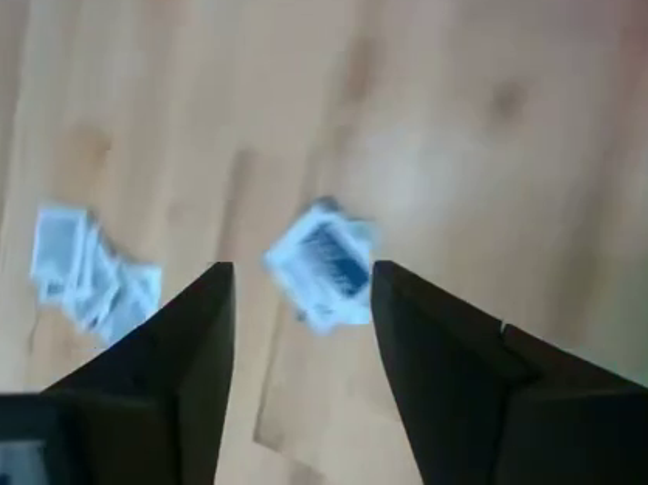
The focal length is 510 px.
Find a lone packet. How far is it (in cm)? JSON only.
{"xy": [326, 264], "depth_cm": 24.9}
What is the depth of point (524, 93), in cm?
21.2
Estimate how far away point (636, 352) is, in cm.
19.8
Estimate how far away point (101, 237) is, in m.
0.319
